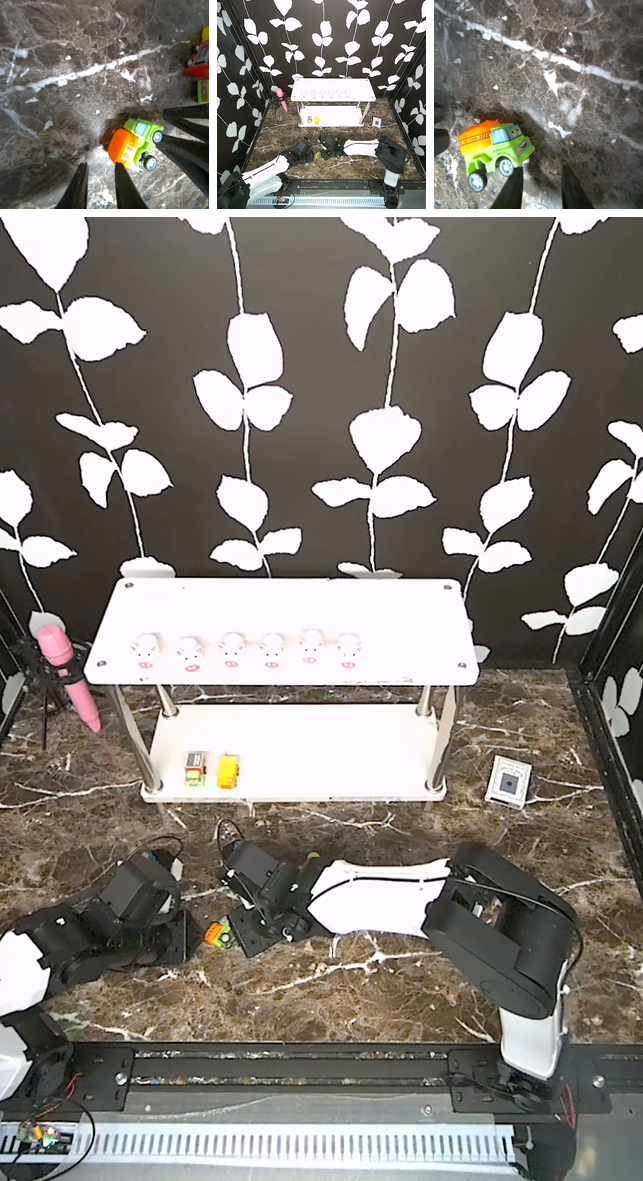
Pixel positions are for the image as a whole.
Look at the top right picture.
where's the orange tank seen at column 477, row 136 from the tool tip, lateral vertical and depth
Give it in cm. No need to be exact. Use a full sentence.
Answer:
The end effector reaches the orange tank seen at column 477, row 136 with its fingertips after moving 4 cm to the left, 2 cm up and 1 cm forward.
